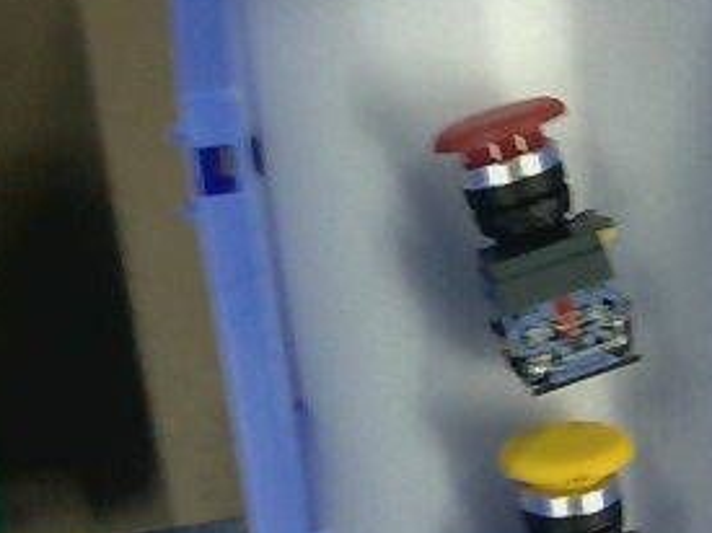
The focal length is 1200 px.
Tip to tip, the yellow button at (568, 456) measures about 38 mm.
The distance of the yellow button at (568, 456) from the red-capped button at (500, 133) is about 94 mm.
